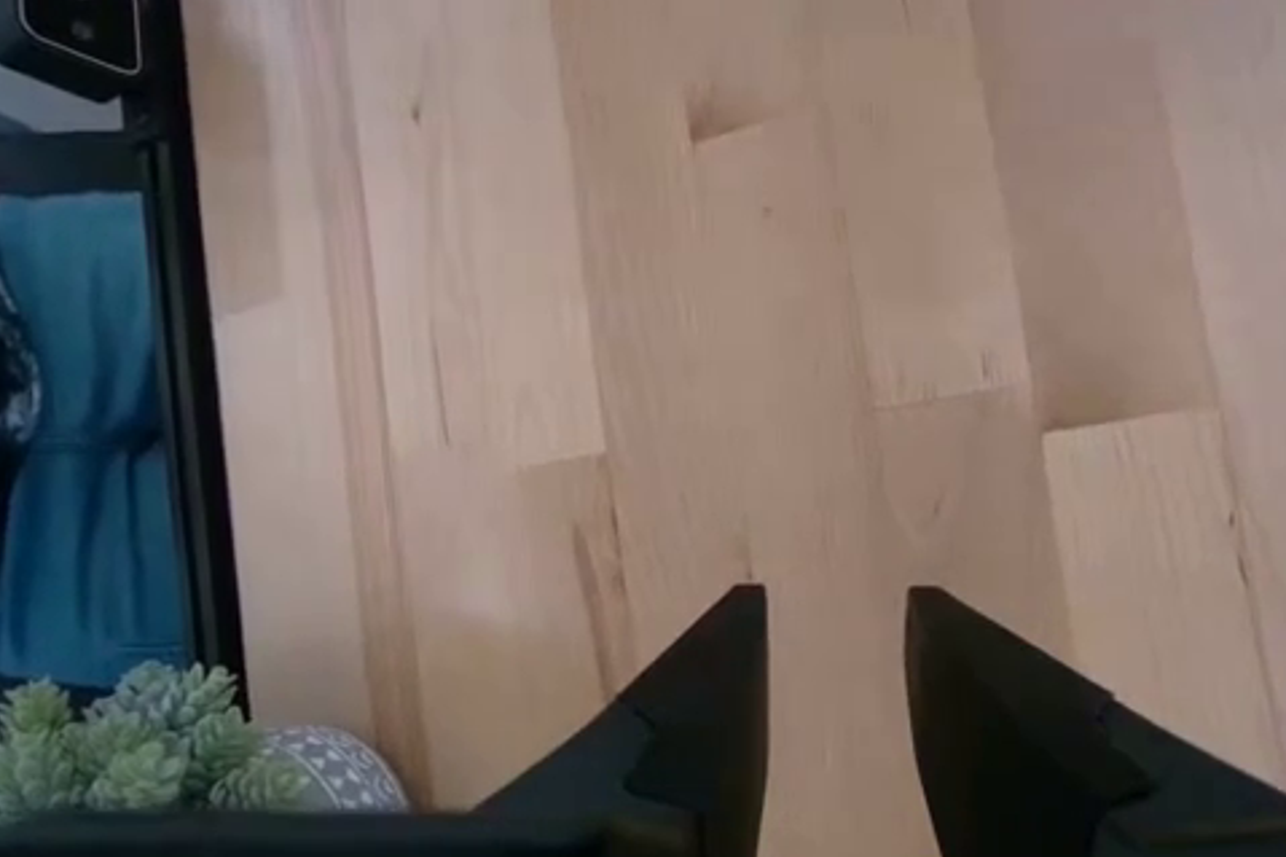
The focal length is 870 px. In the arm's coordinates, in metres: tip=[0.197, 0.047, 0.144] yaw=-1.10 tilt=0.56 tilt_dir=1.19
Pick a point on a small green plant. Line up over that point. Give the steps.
Small green plant: at (157, 750)
Going straight down, the gripper lands at: (996, 571)
Gap right in the image ≈ -0.219 m
Gap up in the image ≈ -0.051 m
Image right, in the arm's axes = (cos(yaw), sin(yaw)) = (cos(-1.10), sin(-1.10)) = (0.454, -0.891)
Image up, in the arm's axes = (-sin(yaw), cos(yaw)) = (0.891, 0.454)
Move = gap right * image right + gap up * image up = -0.219 * (0.454, -0.891) + (-0.051) * (0.891, 0.454) = (-0.145, 0.172) m
Target = tip + move = (0.197, 0.047) + (-0.145, 0.172) = (0.052, 0.219) m
Length of the move = sqrt((-0.145)^2 + 0.172^2) = 0.225 m
Lined up already (within 0.02 m)? 0.225 >= 0.02, so no
